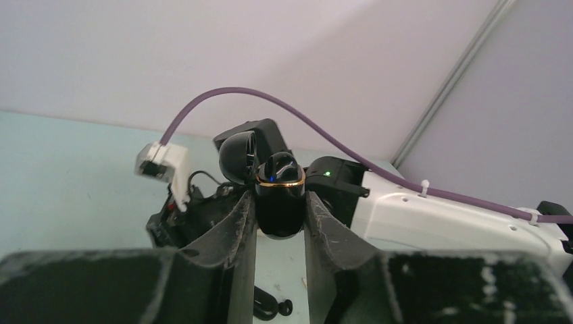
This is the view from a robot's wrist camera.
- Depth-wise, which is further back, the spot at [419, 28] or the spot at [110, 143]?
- the spot at [419, 28]
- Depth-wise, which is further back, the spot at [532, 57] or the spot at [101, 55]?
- the spot at [532, 57]
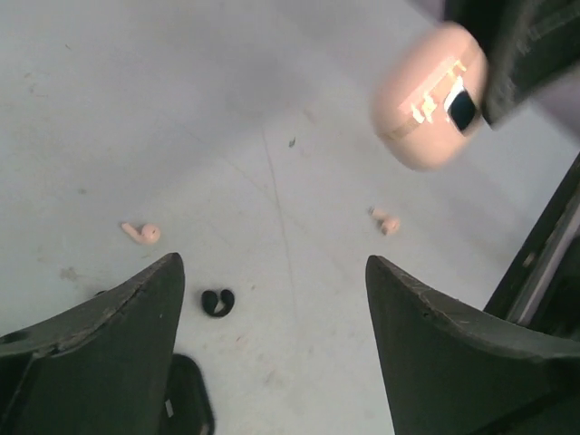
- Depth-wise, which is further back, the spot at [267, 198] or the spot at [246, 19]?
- the spot at [246, 19]
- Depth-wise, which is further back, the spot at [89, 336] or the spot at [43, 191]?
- the spot at [43, 191]
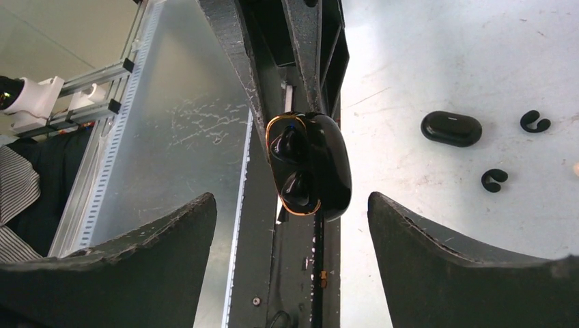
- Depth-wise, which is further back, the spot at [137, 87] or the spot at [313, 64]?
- the spot at [137, 87]
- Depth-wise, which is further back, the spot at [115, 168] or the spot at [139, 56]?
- the spot at [139, 56]
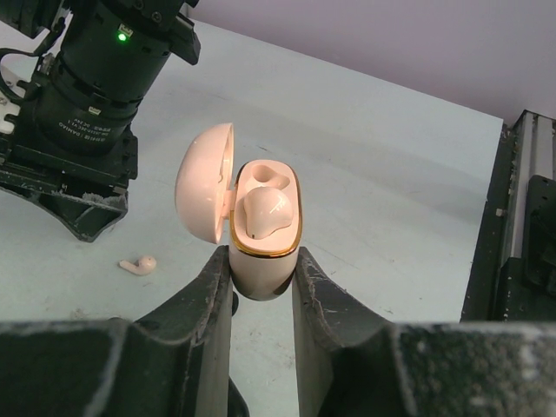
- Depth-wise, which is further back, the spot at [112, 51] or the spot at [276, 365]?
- the spot at [276, 365]
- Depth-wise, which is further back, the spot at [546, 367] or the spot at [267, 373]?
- the spot at [267, 373]
